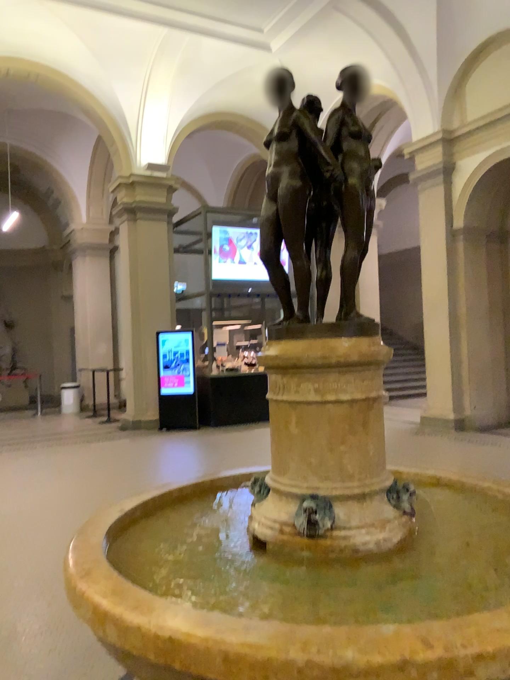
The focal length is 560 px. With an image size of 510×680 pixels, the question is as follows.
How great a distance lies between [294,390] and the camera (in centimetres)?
206

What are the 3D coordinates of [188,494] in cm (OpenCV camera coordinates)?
(-33, 80, 281)

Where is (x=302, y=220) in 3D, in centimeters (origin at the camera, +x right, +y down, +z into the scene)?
(18, -41, 208)

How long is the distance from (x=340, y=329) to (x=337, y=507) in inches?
24.8

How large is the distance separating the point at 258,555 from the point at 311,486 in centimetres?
35

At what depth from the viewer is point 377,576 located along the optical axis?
76.8 inches

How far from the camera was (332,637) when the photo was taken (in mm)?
1349

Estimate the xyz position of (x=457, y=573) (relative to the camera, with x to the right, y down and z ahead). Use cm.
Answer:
(70, 83, 194)

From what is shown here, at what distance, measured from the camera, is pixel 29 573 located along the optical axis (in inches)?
149

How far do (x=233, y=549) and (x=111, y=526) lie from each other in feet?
1.73

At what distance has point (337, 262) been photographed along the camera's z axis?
2.14 m

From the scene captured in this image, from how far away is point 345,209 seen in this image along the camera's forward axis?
2.11 meters

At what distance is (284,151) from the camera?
2.19 metres

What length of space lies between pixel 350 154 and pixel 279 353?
80 cm

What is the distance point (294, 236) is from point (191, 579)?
1.29 meters

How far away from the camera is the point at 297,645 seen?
4.32 feet

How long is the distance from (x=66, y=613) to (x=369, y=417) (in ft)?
7.56

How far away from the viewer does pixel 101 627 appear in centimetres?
154
